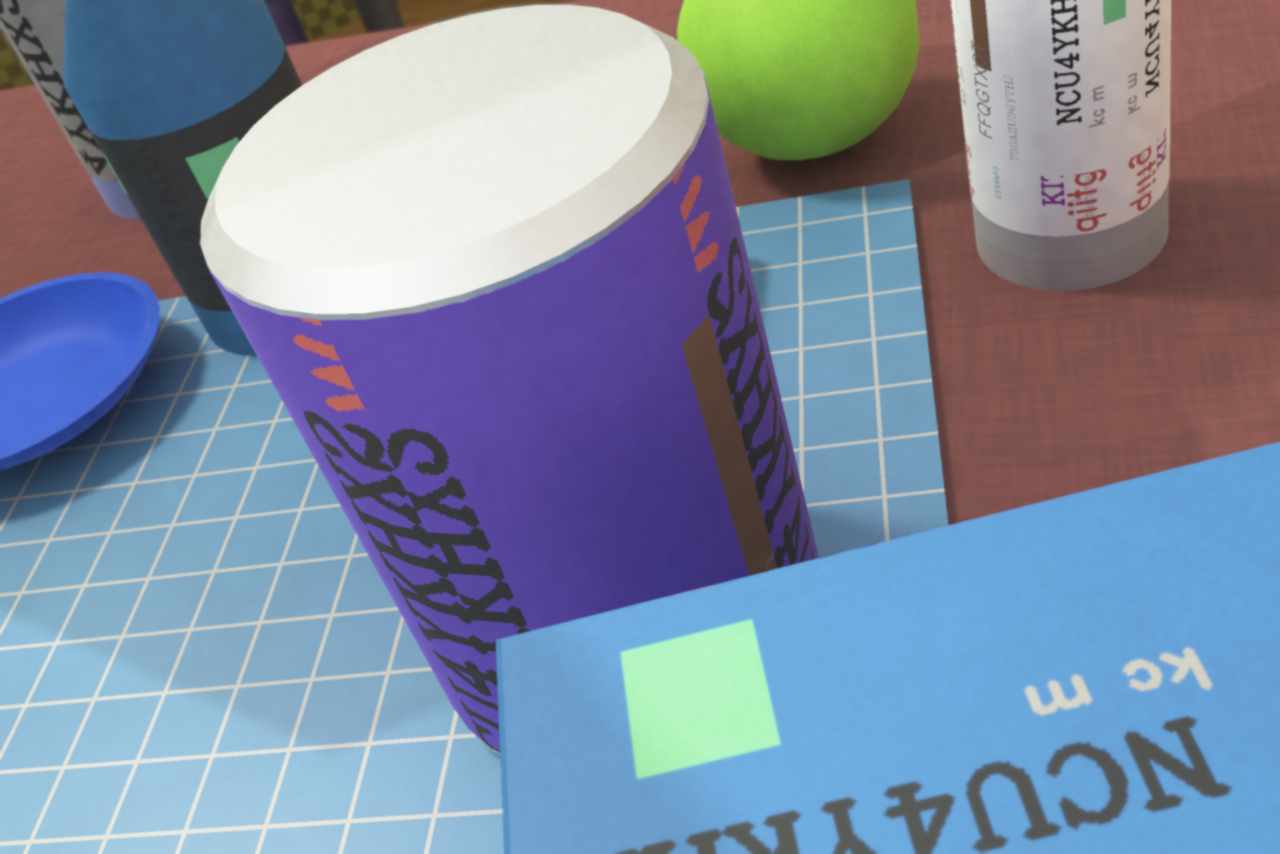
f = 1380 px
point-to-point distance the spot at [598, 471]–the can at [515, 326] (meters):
0.028
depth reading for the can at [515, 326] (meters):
0.170
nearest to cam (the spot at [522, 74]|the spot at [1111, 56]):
spot at [522, 74]
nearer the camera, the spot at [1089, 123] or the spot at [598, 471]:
spot at [598, 471]
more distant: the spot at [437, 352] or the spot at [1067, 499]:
spot at [437, 352]
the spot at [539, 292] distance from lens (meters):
0.168
